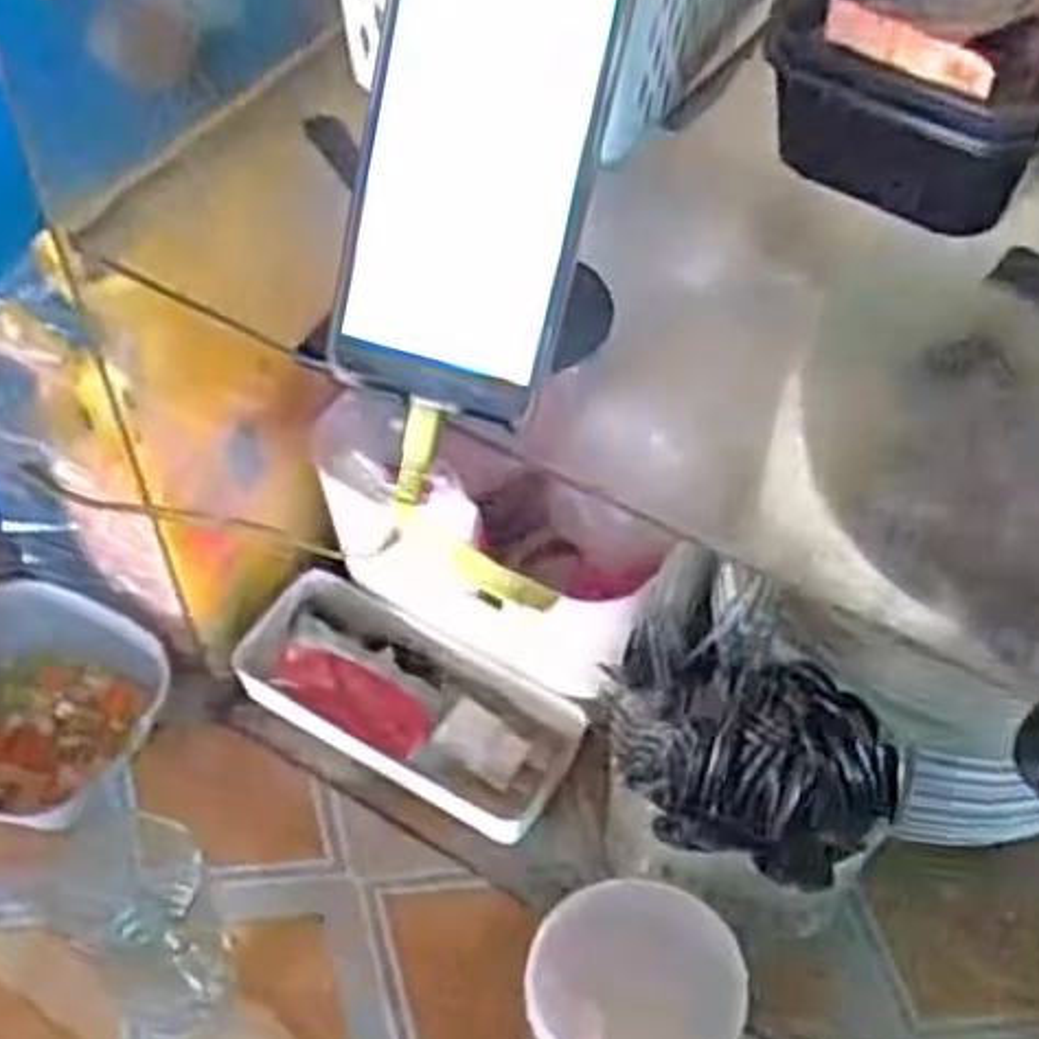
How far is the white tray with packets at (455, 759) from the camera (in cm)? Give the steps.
Edge pixels: (257, 619), (560, 786)
True size ≈ 20.3 cm
Size in the image = √((560 − 257)² + (786 − 619)²) = 346 px
Focal length ≈ 1370 px
Distance = focal length × true size ÷ size in the image = 1370 × 20.3 ÷ 346 = 80.4 cm
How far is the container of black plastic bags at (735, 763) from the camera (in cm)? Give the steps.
Edge pixels: (752, 573), (617, 874)
True size ≈ 16.7 cm
Size in the image = √((752 − 617)² + (874 − 573)²) = 330 px
Distance = focal length × true size ÷ size in the image = 1370 × 16.7 ÷ 330 = 69.3 cm
